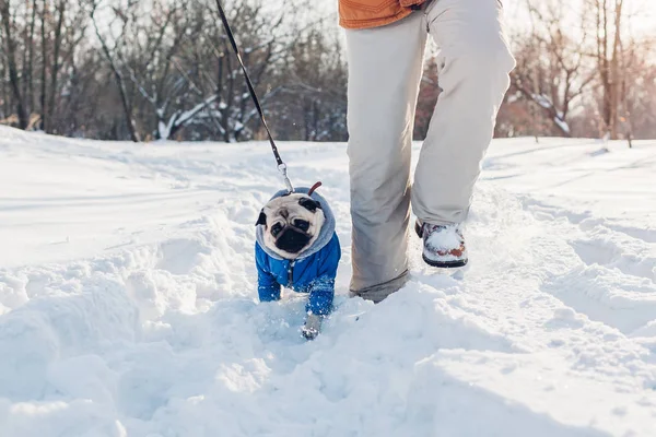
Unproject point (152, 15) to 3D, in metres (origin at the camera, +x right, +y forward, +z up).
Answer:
(-5.94, 19.14, 6.87)

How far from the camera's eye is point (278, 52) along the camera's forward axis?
1878 cm

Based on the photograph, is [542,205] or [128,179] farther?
[128,179]

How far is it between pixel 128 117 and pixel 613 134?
13.4 m

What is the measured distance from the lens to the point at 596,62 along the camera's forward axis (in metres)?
17.8

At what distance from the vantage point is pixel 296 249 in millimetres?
1850

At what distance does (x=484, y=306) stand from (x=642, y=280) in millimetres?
541

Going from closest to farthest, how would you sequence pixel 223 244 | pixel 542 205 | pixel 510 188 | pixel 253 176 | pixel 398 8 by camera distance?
1. pixel 398 8
2. pixel 223 244
3. pixel 542 205
4. pixel 510 188
5. pixel 253 176

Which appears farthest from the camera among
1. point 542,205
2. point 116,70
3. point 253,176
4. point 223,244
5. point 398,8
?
point 116,70

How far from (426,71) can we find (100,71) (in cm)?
1736

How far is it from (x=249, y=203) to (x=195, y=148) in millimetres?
6282

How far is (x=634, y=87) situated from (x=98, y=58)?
32161 mm

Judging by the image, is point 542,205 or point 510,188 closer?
point 542,205

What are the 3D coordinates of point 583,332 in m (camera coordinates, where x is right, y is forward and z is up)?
(0.63, 1.40, -0.28)

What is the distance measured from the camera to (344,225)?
3316 millimetres

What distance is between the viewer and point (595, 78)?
922 inches

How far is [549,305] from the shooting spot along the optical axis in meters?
1.67

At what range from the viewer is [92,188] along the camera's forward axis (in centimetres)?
386

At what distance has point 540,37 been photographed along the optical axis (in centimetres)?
1970

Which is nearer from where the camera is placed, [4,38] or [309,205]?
[309,205]

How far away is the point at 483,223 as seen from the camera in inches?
120

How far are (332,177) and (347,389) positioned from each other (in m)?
4.64

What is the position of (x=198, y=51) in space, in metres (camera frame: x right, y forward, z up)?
(-4.45, 19.41, 5.73)
